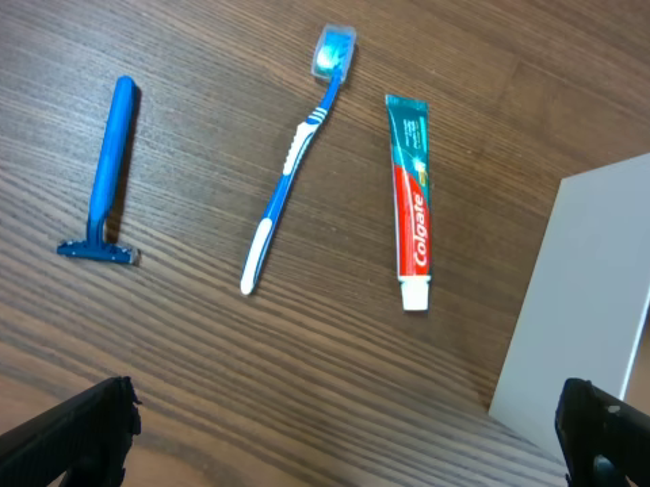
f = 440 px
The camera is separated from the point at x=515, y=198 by 0.313 meters.
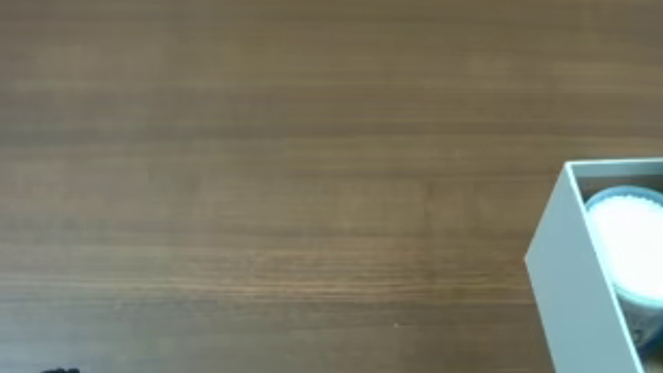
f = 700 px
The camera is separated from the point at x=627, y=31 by 0.625 meters.
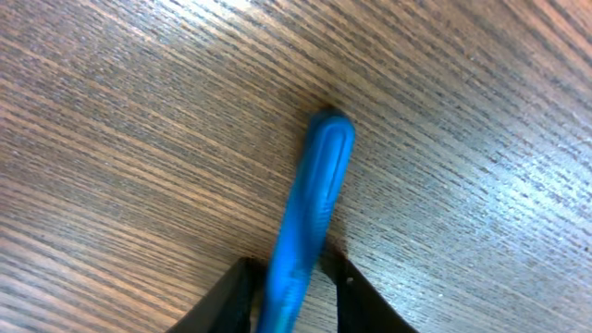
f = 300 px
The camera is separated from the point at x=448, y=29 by 0.067 meters.
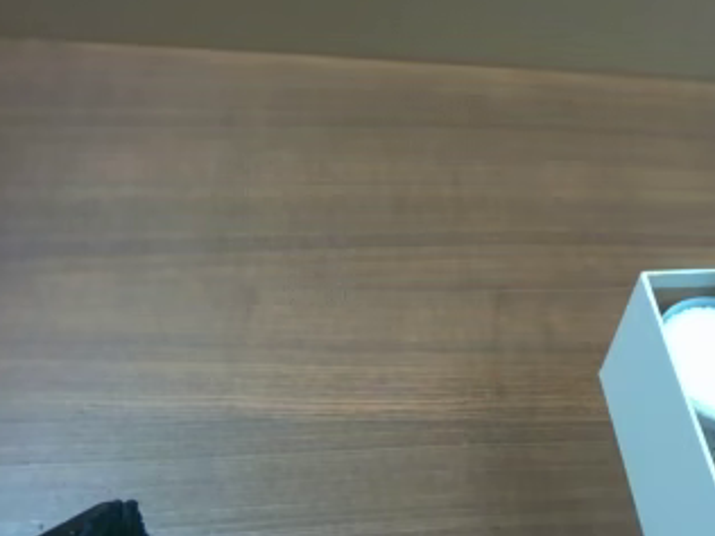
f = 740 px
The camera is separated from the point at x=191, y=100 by 0.650 meters.
